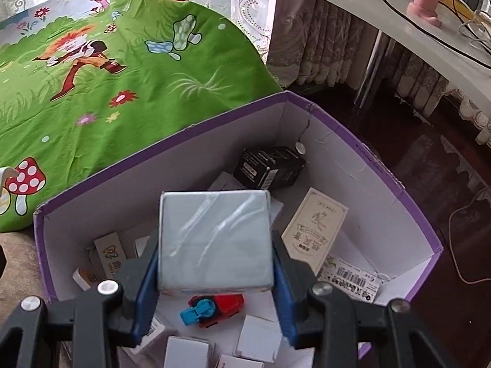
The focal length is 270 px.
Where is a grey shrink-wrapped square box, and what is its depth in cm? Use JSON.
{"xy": [215, 239], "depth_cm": 9.8}
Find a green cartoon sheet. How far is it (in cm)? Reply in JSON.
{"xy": [45, 98], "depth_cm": 32.3}
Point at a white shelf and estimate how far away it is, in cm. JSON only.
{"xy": [389, 10], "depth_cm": 29.0}
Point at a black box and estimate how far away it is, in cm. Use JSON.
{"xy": [268, 167], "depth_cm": 27.7}
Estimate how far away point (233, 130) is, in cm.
29.3
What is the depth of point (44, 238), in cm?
20.2
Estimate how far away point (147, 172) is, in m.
0.26
